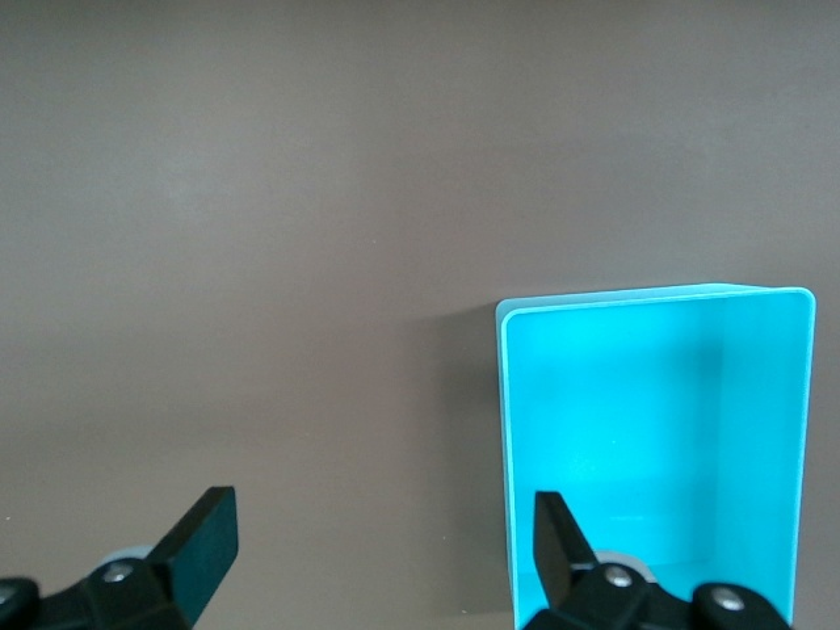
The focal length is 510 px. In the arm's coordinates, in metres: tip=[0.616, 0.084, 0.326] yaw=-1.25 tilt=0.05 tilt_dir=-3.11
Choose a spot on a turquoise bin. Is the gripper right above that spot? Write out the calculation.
Turquoise bin: pixel (654, 403)
Spot straight below the gripper: (413, 322)
Offset right in the picture ≈ 0.241 m
Offset up in the picture ≈ -0.085 m
Picture right, in the arm's axes = (cos(yaw), sin(yaw)) = (cos(-1.25), sin(-1.25)) = (0.315, -0.949)
Picture up, in the arm's axes = (-sin(yaw), cos(yaw)) = (0.949, 0.315)
Move = offset right × picture right + offset up × picture up = 0.241 × (0.315, -0.949) + (-0.085) × (0.949, 0.315) = (-0.005, -0.255) m
Target = tip + move = (0.616, 0.084) + (-0.005, -0.255) = (0.611, -0.171) m
Length of the move = √((-0.005)² + (-0.255)²) = 0.255 m
Lined up (within 0.02 m)? 0.255 ≥ 0.02, so no
